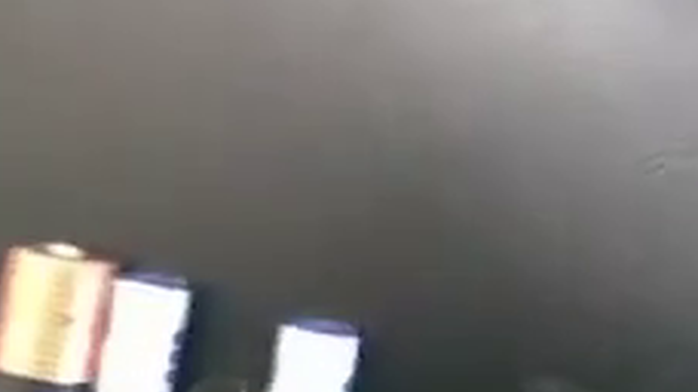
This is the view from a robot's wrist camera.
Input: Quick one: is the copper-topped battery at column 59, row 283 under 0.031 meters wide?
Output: yes
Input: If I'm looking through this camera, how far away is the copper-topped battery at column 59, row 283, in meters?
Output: approx. 0.121 meters
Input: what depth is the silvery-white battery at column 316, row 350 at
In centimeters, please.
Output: approx. 12.4 centimeters
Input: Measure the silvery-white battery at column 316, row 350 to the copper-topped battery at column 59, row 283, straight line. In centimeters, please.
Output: approx. 3.3 centimeters
